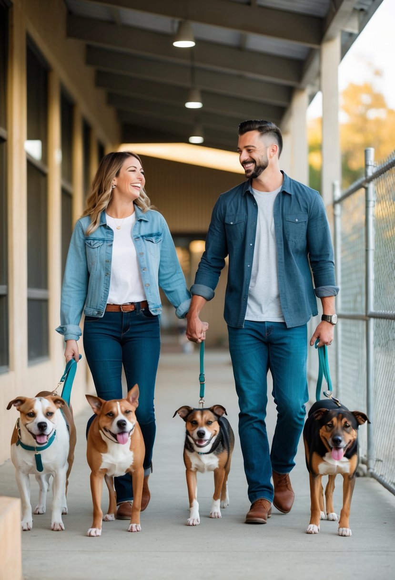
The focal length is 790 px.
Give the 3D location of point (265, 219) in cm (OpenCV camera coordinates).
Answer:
(39, -40, 453)

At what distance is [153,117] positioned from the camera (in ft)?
53.2

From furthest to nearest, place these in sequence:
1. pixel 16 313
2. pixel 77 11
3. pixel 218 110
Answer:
pixel 218 110
pixel 77 11
pixel 16 313

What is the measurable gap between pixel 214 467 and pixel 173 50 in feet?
25.4

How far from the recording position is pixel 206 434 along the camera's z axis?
167 inches

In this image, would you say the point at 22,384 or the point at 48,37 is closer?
the point at 22,384

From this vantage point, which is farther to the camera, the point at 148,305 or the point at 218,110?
the point at 218,110

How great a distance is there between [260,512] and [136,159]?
2134mm

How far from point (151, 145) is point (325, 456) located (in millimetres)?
15035

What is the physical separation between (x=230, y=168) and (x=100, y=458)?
16.5 m

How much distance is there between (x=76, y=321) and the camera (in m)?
4.58

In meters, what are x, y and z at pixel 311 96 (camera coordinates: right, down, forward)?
(1.91, -3.24, 13.32)

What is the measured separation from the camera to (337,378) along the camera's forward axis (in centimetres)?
730

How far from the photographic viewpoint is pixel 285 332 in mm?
4449

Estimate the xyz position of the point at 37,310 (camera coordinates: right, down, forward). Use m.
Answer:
(-1.72, 0.22, 8.52)

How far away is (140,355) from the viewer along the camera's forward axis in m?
4.50

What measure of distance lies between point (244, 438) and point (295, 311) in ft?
2.53

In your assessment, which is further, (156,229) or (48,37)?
(48,37)

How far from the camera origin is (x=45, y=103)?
8891mm

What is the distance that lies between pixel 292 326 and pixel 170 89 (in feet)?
31.7

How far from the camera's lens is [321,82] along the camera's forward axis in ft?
28.3

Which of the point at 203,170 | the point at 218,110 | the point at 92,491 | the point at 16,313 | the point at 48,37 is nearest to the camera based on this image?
the point at 92,491

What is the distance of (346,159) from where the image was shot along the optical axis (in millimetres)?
45469
